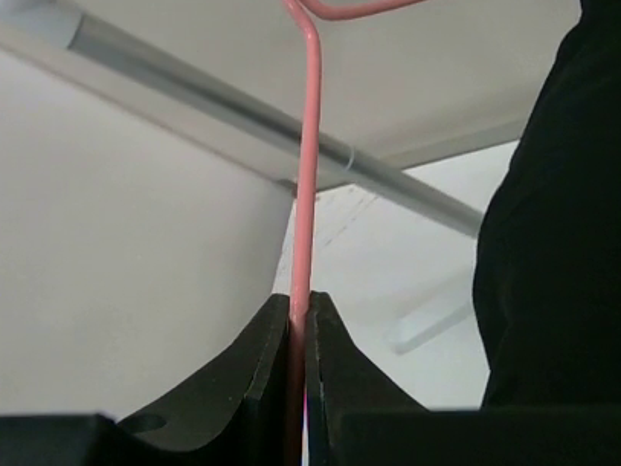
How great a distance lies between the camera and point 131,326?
33.79 inches

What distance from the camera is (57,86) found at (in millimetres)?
826

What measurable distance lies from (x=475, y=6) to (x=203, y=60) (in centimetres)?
32.0

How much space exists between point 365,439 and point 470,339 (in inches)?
23.19

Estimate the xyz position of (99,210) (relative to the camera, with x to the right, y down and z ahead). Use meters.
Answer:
(-0.294, -0.032, 0.846)

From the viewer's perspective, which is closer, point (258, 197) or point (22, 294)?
point (22, 294)

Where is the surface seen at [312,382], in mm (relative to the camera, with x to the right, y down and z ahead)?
(0, 22, 91)

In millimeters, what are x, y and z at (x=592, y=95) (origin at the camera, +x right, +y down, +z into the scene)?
(107, -52, 225)

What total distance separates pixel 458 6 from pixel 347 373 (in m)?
0.481

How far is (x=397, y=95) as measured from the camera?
0.663 m

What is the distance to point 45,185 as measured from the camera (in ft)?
2.642

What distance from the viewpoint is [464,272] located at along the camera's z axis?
62.1 cm

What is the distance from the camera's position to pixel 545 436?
0.033 m

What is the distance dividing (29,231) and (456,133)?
1.824 feet

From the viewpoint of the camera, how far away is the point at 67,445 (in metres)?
0.033

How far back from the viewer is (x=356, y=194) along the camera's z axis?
832 millimetres

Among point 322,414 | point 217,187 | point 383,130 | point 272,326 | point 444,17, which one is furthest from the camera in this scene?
point 217,187

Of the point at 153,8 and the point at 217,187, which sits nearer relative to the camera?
the point at 153,8

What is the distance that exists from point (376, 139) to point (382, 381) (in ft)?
2.309

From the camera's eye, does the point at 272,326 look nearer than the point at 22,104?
Yes

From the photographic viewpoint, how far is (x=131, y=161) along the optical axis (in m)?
0.881

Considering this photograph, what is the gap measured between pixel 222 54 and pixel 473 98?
27.9 cm

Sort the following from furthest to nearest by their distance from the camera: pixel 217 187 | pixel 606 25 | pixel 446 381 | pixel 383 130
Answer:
pixel 217 187 → pixel 383 130 → pixel 446 381 → pixel 606 25
